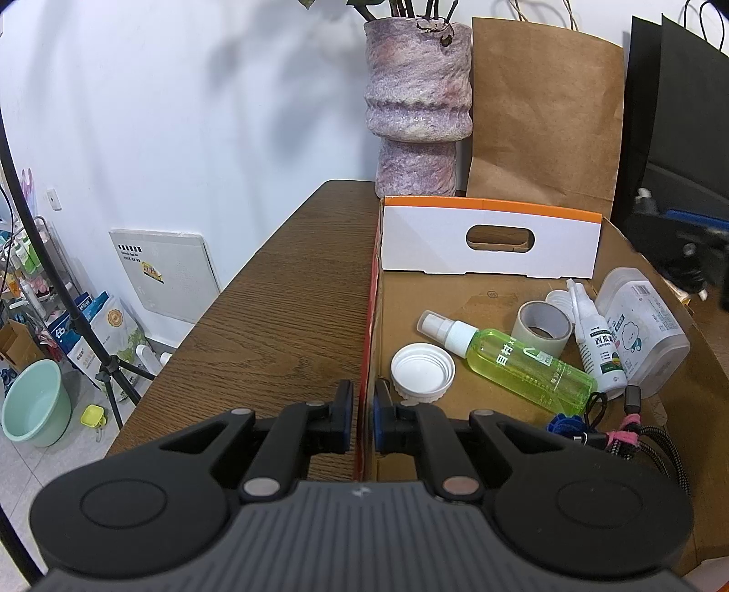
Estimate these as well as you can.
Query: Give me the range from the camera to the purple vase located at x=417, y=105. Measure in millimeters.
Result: 322 millimeters
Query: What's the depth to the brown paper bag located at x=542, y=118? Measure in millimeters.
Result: 335 millimeters
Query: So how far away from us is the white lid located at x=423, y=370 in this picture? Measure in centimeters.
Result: 21.5 centimeters
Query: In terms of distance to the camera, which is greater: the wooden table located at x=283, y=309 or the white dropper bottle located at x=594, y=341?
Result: the wooden table
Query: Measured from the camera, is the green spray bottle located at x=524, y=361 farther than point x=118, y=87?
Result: no
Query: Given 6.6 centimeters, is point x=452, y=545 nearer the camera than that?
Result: yes
